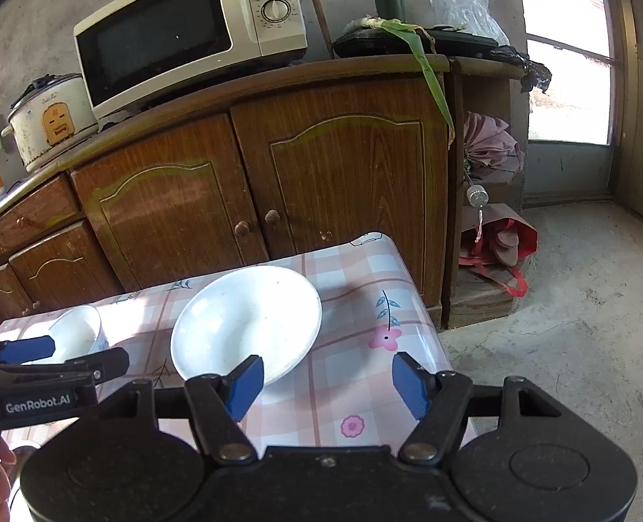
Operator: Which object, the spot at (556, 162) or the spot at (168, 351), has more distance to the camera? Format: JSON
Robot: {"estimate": "spot at (556, 162)"}
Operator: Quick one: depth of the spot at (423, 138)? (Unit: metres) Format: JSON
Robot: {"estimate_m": 0.517}
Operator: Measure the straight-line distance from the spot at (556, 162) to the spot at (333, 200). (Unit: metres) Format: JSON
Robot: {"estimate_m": 1.387}
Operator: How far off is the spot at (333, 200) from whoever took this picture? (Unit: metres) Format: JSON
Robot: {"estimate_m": 0.578}
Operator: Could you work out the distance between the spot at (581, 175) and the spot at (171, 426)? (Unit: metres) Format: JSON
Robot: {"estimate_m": 1.960}
